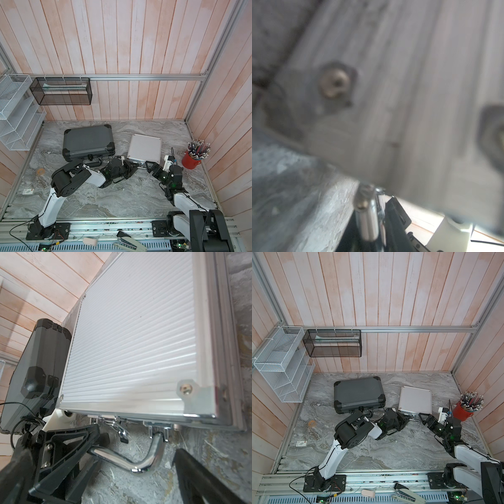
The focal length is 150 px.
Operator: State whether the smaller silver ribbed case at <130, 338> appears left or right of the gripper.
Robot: right
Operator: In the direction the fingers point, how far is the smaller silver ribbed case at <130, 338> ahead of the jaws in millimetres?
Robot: roughly 76 mm
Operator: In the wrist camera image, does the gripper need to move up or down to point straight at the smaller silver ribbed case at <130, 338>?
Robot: up
